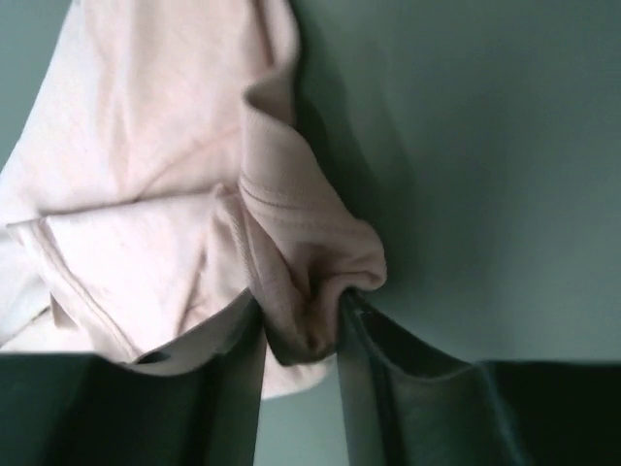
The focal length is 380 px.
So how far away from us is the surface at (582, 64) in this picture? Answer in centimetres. 9.1 cm
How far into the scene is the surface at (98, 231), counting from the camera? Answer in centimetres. 21.2 cm
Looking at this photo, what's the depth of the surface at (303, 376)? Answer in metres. 0.160 m
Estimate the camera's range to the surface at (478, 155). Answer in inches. 4.3 in
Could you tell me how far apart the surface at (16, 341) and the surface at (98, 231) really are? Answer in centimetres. 26.4 cm
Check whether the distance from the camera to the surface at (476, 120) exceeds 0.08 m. yep
